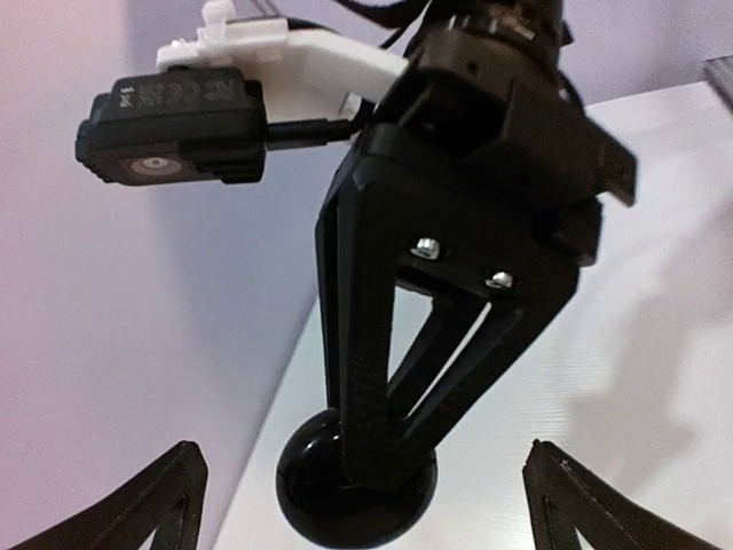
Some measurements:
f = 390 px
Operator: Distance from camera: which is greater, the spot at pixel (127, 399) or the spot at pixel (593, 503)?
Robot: The spot at pixel (127, 399).
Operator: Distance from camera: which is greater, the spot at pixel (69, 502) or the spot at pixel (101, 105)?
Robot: The spot at pixel (69, 502).
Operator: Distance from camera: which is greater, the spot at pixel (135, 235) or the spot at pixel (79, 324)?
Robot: The spot at pixel (135, 235).
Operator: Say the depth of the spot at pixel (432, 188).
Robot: Roughly 8.3 centimetres.
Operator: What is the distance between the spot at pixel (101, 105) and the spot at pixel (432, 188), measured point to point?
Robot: Roughly 8.6 centimetres.
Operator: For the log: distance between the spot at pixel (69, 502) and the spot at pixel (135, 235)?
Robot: Roughly 33.6 centimetres.
